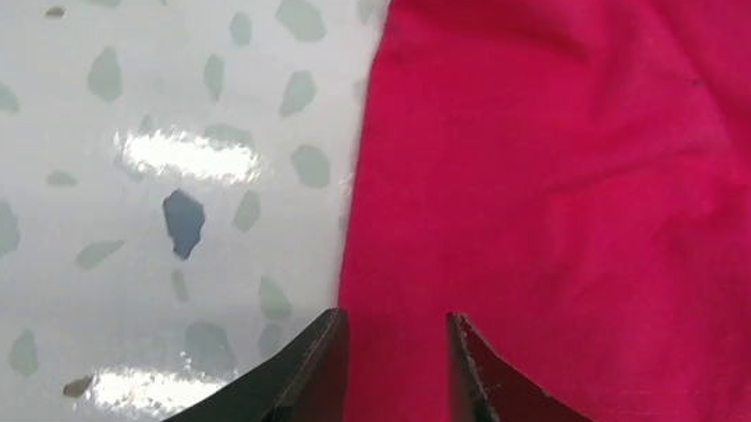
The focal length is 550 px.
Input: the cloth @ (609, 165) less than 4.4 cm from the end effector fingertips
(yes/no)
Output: No
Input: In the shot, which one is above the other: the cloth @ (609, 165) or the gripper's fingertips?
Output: The cloth @ (609, 165)
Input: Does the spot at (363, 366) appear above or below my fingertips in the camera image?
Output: Below
